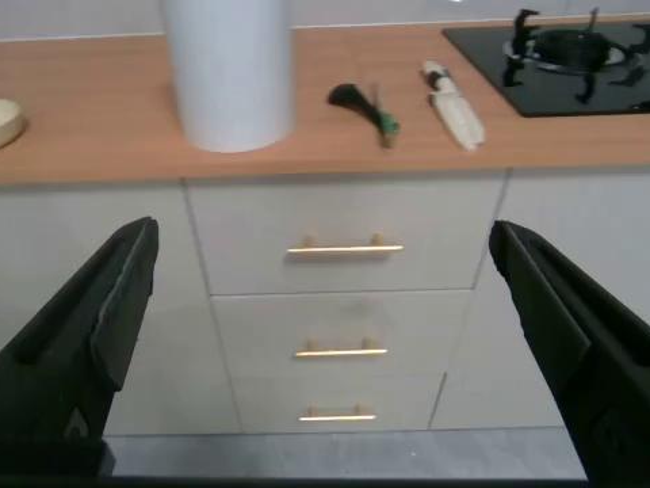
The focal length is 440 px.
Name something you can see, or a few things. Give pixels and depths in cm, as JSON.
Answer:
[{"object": "tall white ribbed holder", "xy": [226, 68], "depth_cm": 43.4}, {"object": "black gas hob", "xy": [595, 54], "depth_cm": 68.2}, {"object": "white-handled knife", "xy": [451, 103], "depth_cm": 56.7}, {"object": "green handle", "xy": [387, 124], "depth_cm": 51.8}]

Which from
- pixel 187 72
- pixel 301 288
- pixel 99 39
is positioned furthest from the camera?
pixel 99 39

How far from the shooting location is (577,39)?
2.294 ft

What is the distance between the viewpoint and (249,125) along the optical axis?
1.563ft

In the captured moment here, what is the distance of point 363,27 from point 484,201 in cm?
50.7

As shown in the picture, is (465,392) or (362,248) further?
(465,392)

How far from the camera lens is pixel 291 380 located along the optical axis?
2.576ft

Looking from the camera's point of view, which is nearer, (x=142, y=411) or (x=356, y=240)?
(x=356, y=240)

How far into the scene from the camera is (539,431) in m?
0.972

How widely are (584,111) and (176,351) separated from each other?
0.681 m

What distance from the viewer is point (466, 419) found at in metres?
0.936

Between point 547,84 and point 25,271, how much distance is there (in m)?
0.773

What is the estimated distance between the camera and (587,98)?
0.598 meters

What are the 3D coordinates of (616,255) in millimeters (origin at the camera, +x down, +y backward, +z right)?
(16, -624, 395)

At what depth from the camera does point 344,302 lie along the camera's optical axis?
2.154ft

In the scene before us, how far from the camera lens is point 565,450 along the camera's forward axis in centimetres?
95.2

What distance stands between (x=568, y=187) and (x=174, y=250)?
49.3 centimetres

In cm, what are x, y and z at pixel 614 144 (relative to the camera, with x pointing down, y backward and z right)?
(-11.5, -52.7, 33.1)
